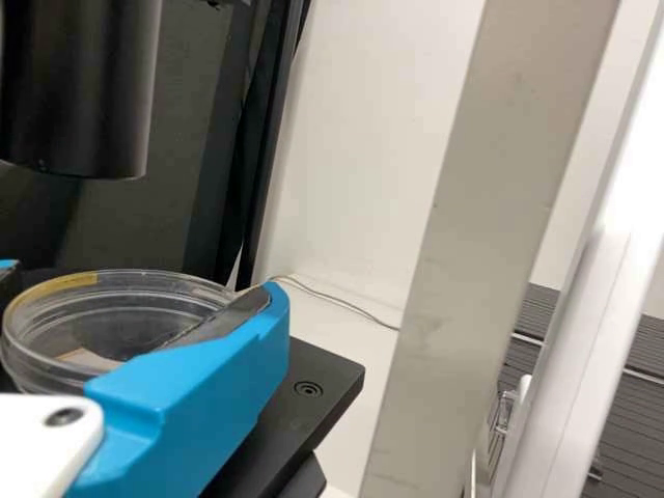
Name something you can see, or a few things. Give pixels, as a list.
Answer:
- petri dish (114,311)

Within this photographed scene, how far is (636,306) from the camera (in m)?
0.143
